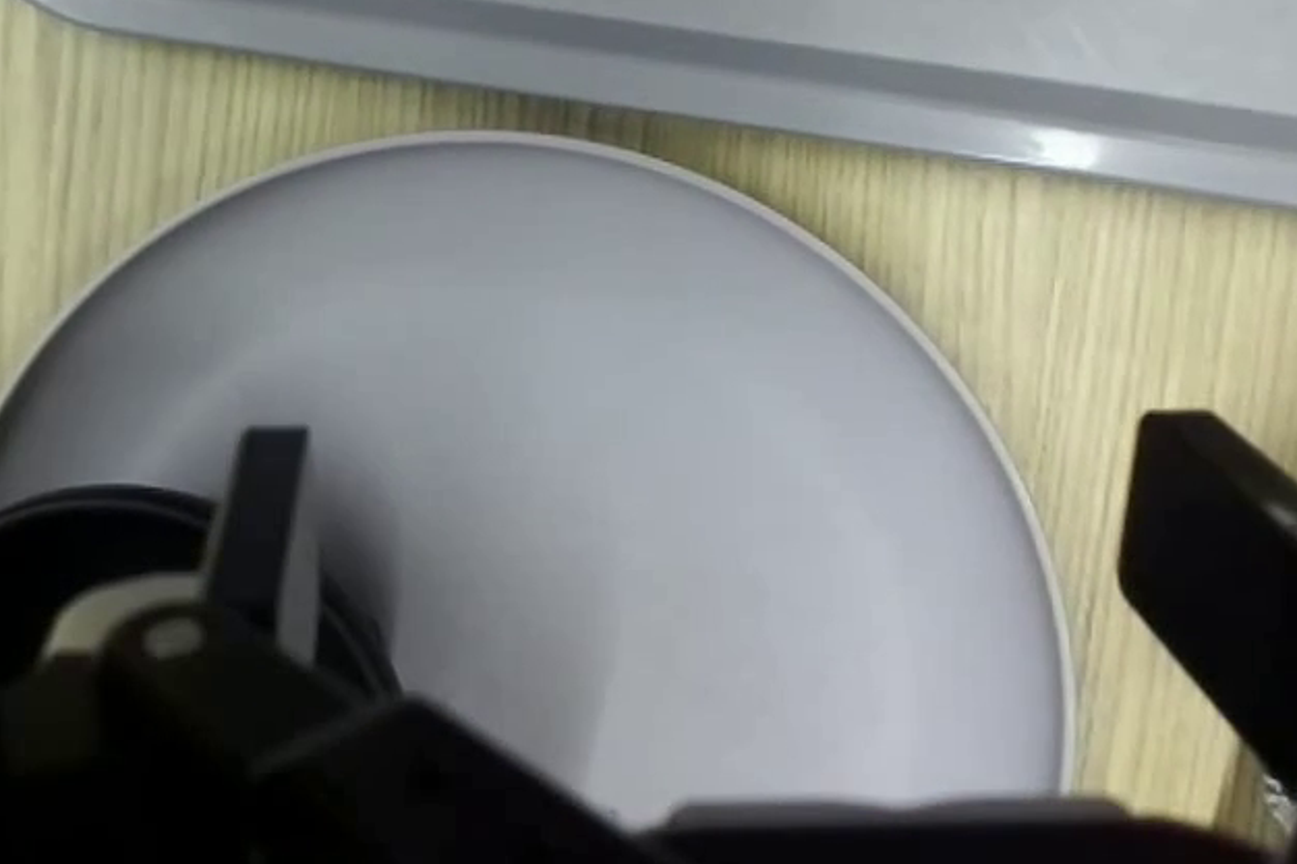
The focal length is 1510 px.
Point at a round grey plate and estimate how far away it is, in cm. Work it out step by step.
Position in the image: (676, 508)
Edge pixels: (137, 250), (1070, 690)
Size in the image = √((1070 - 137)² + (690 - 250)²) = 1032 px
Actual size ≈ 23.2 cm
Distance from the camera = focal length × actual size / size in the image = 1510 × 23.2 / 1032 = 33.9 cm
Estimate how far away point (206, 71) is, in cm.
35.9
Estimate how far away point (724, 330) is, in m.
0.343
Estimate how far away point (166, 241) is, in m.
0.349
